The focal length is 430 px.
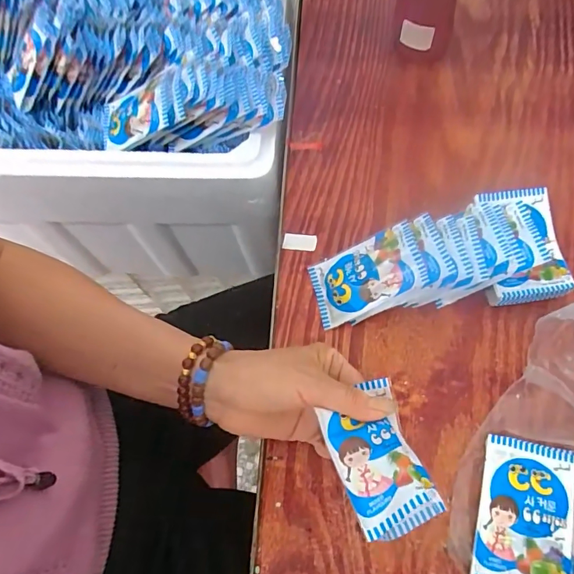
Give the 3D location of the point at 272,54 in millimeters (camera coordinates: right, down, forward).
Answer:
(-9, -242, 473)

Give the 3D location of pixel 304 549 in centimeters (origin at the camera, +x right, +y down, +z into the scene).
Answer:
(1.5, 19.8, 31.3)

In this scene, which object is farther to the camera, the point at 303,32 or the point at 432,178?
the point at 303,32

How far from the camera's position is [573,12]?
1.669ft

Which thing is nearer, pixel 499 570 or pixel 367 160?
pixel 499 570

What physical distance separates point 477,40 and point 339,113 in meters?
0.200

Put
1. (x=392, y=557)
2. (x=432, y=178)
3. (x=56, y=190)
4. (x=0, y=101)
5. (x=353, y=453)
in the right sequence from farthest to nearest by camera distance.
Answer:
(x=0, y=101), (x=56, y=190), (x=432, y=178), (x=392, y=557), (x=353, y=453)

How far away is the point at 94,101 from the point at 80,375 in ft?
1.158

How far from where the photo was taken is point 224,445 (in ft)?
1.747

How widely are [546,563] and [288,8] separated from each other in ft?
2.047

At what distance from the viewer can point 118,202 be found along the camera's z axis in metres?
0.513

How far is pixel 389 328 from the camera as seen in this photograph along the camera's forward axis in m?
0.379

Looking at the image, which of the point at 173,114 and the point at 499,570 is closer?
the point at 499,570

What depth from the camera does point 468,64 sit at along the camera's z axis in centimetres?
48.5

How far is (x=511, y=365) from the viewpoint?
0.348 metres

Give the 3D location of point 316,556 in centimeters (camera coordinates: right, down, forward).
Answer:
(2.4, 20.2, 31.1)

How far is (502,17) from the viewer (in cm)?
52.7

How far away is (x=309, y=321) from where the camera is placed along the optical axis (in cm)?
39.4

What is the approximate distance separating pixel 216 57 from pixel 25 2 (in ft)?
0.778

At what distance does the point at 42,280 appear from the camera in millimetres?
349

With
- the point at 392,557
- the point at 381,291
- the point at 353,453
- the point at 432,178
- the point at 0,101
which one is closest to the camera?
the point at 353,453

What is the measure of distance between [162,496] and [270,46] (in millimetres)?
505

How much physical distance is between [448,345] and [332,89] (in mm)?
322
